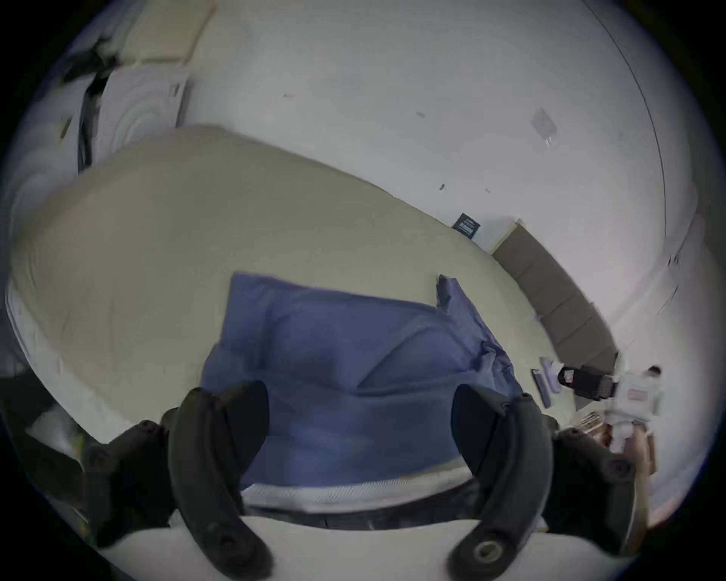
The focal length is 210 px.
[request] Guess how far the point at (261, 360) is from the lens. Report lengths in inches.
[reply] 9.5
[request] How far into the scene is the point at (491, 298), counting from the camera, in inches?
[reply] 29.2
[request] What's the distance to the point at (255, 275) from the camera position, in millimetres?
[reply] 322
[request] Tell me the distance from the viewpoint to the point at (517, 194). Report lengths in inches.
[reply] 42.7
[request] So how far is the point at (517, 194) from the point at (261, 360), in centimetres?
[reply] 159.5
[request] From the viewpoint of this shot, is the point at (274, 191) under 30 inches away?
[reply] Yes
